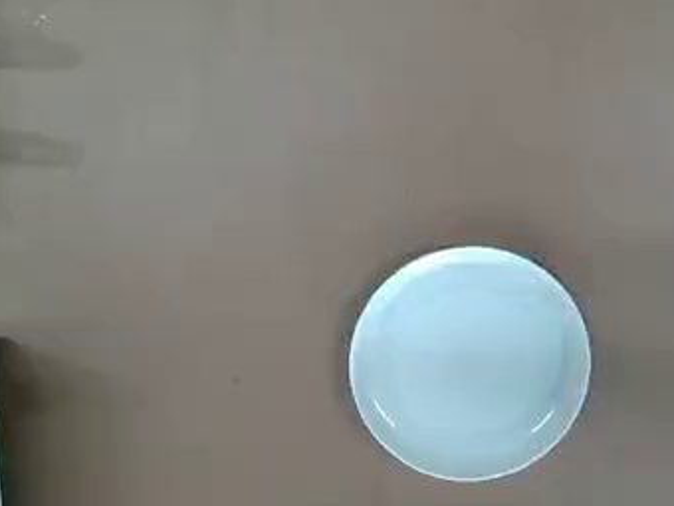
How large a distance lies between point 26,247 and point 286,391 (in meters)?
0.232

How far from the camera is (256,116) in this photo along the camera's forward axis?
0.591 meters

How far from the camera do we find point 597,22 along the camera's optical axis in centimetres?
57.0

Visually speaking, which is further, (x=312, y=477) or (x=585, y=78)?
(x=312, y=477)

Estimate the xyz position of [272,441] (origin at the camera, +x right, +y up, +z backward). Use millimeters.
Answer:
(-51, -152, -617)

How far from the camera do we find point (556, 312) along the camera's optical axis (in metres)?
0.578

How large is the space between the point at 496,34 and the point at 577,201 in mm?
139

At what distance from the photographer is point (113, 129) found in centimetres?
59.7

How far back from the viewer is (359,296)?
0.601 meters

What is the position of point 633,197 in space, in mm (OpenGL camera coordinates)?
(228, 42, -582)

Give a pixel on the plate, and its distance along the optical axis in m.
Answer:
(470,364), 0.592 m

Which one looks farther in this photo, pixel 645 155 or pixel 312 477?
pixel 312 477

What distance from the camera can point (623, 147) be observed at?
0.579m

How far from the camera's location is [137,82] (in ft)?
1.945

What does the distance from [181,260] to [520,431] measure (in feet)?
0.976

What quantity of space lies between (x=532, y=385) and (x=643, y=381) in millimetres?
92

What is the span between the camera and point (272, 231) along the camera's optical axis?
59.9 centimetres
